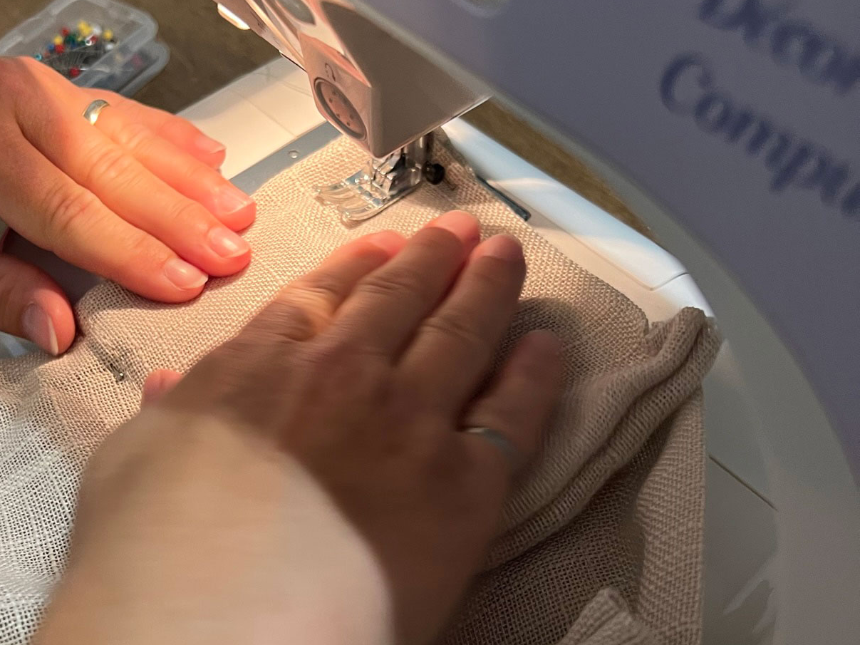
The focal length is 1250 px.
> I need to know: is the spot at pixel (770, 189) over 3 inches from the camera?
yes
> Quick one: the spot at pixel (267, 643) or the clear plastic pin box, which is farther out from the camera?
clear plastic pin box
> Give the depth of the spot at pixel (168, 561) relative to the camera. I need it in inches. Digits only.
7.6
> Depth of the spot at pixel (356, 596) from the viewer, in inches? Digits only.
7.8
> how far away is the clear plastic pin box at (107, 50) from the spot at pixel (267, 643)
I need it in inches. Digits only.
11.5
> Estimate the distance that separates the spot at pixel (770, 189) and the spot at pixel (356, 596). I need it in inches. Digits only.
3.5
